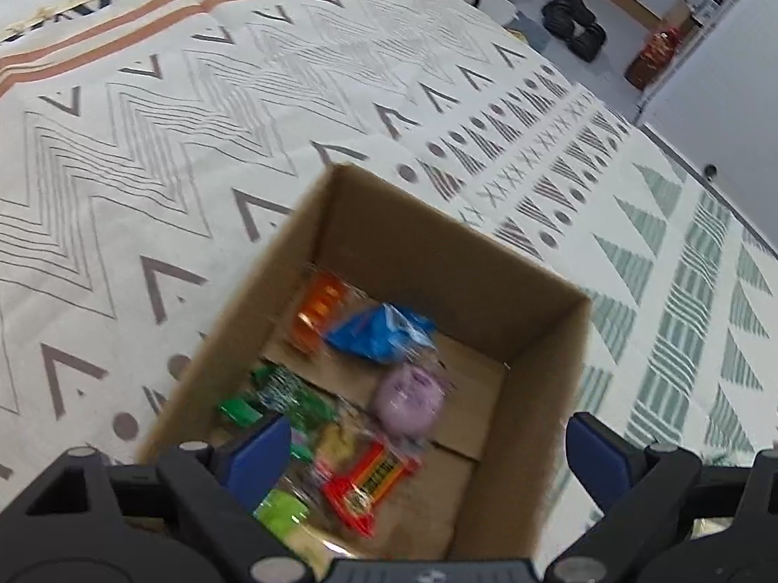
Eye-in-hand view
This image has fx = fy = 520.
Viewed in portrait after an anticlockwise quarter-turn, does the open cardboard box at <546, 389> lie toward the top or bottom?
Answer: top
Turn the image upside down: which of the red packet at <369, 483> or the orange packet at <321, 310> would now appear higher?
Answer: the red packet
